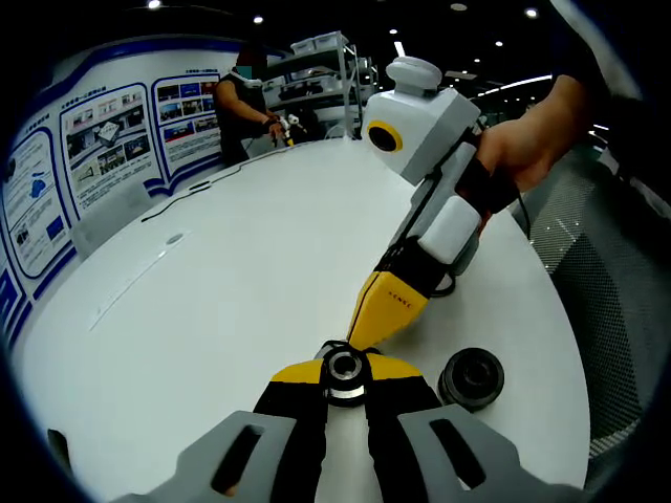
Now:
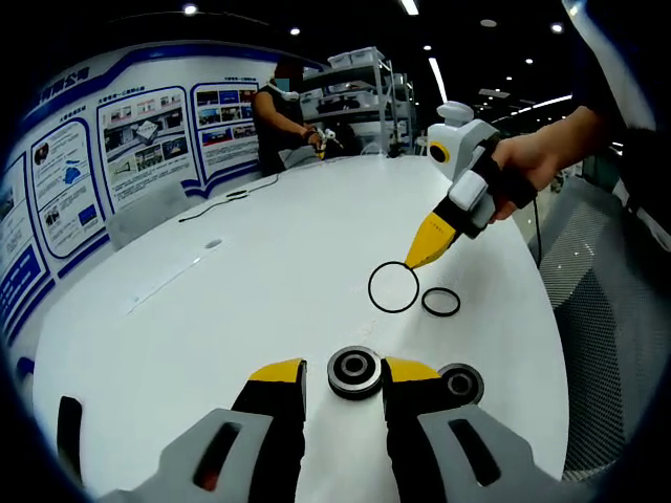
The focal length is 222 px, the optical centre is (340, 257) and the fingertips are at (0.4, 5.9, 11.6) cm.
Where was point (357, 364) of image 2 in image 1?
[347, 362]
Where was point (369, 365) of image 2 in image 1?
[363, 363]
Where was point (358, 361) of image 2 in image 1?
[348, 359]
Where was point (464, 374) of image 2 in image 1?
[481, 361]
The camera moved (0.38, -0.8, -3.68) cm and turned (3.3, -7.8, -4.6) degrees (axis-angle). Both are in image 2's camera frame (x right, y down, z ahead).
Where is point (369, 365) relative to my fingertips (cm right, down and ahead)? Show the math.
Same point in image 1: (363, 363)
Lens distortion: small
Without the rotation = (363, 363) rotated by (-3.3, 7.8, 4.6) degrees = (386, 385)
Disparity in y = 385 - 365 = 20 px
Pixels from centre = 385 - 257 = 128 px
Depth = (focal length × move down - pixels from centre × move ahead) / disparity = (222 × (-0.8) - 128 × (-3.68)) / 20 = (-177.6 - (-471.04)) / 20 = 293.44 / 20 = 14.7 cm
Right of the camera ≈ 2.1 cm
Down from the camera ≈ 7.8 cm
Offset = (right, down, depth) - fingertips = (2.1, 7.8, 14.7) - (0.4, 5.9, 11.6) = (1.7, 1.9, 3.1) cm
Between the fingers? no
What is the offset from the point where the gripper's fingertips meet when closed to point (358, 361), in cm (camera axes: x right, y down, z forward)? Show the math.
Same point in image 1: (348, 359)
Lens distortion: small
Without the rotation = (348, 359) rotated by (-3.3, 7.8, 4.6) degrees = (370, 378)
Disparity in y = 378 - 361 = 17 px
Pixels from centre = 378 - 257 = 121 px
Depth = (focal length × move down - pixels from centre × move ahead) / disparity = (222 × (-0.8) - 121 × (-3.68)) / 17 = (-177.6 - (-445.28)) / 17 = 267.68 / 17 = 15.7 cm
Right of the camera ≈ 1.4 cm
Down from the camera ≈ 8.0 cm
Offset = (right, down, depth) - fingertips = (1.4, 8.0, 15.7) - (0.4, 5.9, 11.6) = (1.0, 2.1, 4.1) cm
Between the fingers? no
